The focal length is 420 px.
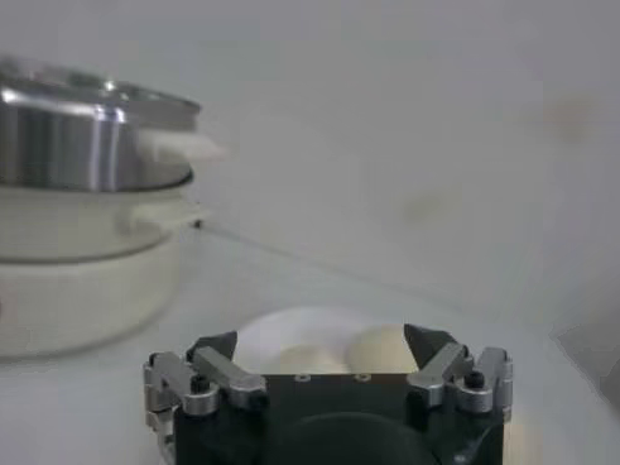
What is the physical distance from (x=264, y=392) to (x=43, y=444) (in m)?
0.201

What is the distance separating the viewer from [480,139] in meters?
0.603

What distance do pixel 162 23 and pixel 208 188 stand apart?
0.269 meters

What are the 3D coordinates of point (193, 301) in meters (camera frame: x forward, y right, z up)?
(0.473, -0.133, -0.079)

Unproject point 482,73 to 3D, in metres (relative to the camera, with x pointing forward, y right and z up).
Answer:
(0.587, 0.242, 0.222)

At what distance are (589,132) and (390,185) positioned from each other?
276 mm

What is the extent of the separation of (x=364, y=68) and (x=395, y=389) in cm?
55.0

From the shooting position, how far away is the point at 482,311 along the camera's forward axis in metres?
0.644

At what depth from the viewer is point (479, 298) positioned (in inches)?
25.25

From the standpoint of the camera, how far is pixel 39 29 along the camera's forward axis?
0.697 meters

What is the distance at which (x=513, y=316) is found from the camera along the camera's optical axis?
0.636 metres

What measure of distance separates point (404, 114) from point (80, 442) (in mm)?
552

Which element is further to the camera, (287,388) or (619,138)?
(619,138)

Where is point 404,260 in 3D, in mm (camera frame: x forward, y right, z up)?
(655, 148, -45)

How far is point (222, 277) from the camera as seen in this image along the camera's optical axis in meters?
0.552

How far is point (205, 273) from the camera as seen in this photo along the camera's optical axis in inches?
21.33

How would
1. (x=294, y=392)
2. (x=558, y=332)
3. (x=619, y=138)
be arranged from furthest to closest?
(x=558, y=332), (x=619, y=138), (x=294, y=392)

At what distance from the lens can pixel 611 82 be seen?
22.05 inches

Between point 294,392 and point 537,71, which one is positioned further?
point 537,71

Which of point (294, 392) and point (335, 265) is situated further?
point (335, 265)

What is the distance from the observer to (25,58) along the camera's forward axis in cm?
71.1

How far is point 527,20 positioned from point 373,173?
287 mm

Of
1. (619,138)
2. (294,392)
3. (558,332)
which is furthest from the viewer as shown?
(558,332)
